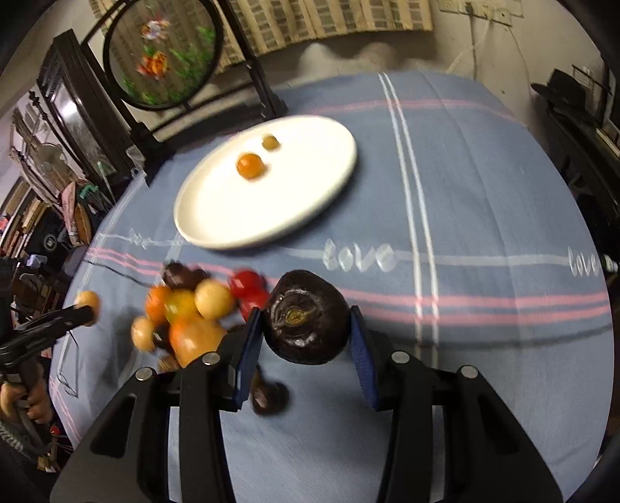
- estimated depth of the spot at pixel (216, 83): 88.1 centimeters.
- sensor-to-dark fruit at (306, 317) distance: 10.4 centimeters.
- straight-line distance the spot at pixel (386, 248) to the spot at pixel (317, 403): 13.9 centimeters.
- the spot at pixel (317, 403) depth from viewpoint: 15.0 centimeters.
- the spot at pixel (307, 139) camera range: 32.4 centimeters.
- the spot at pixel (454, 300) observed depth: 15.3 centimeters.
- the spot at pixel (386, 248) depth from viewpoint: 20.0 centimeters.
